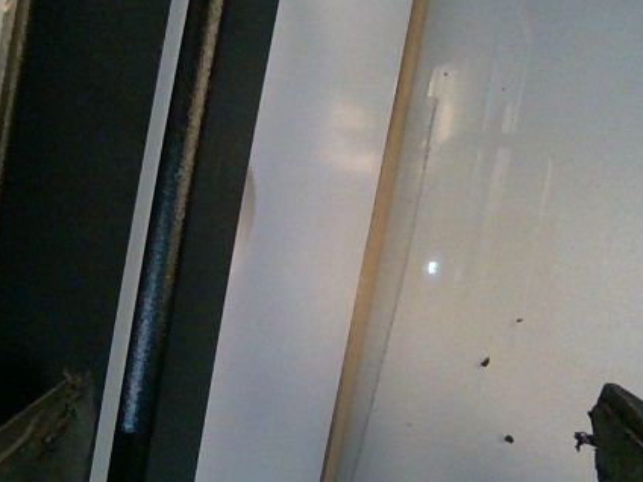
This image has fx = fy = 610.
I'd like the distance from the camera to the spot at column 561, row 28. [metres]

Maybe 0.230 metres.

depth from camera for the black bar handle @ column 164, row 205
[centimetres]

I'd estimate 8.2 centimetres.

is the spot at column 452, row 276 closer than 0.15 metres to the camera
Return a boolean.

false

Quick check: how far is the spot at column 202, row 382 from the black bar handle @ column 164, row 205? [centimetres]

Estimated: 2.9 centimetres.

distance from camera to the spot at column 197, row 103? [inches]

It's roughly 3.2 inches from the lens.

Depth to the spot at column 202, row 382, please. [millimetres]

I'd say 93 millimetres.

